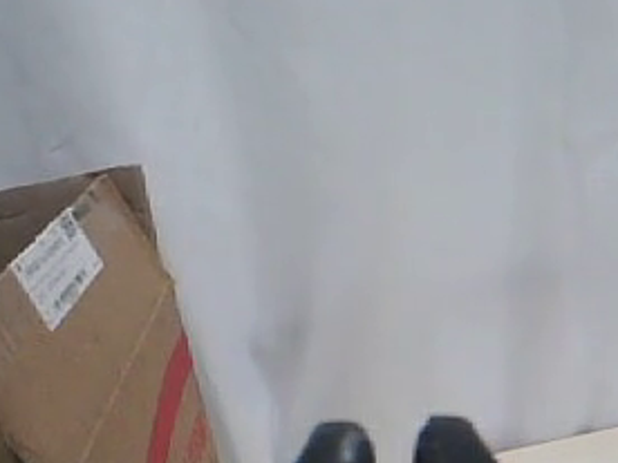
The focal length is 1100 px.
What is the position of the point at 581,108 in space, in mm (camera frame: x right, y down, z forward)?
(159, -72, 640)

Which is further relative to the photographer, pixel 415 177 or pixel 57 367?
pixel 415 177

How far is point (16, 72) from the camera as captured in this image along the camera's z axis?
24.77 inches

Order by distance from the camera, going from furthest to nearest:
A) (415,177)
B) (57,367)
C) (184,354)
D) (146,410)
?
(415,177) > (184,354) > (146,410) > (57,367)

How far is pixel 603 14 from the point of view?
62.5 centimetres

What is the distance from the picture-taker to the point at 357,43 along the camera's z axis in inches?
24.72

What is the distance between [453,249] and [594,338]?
0.108 metres

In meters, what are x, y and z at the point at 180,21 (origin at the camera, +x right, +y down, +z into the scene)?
(-0.072, -0.117, 0.623)

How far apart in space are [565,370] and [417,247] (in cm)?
12.5

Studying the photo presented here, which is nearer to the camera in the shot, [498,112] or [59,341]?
[59,341]

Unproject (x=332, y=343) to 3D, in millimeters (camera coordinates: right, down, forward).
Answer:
(15, 69, 681)

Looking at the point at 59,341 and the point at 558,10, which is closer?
the point at 59,341

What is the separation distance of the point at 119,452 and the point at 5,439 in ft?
0.305

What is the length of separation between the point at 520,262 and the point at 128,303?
26.6cm

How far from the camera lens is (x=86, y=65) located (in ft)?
2.063

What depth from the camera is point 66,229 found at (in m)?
0.472

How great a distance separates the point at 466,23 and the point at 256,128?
0.134m

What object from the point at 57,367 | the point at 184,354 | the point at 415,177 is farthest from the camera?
the point at 415,177

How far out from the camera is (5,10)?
62.0 cm

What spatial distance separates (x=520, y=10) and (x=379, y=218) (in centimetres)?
14.5

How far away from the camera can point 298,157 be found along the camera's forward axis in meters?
0.647

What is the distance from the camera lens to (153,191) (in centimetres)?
65.0

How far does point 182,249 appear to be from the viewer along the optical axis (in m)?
0.661
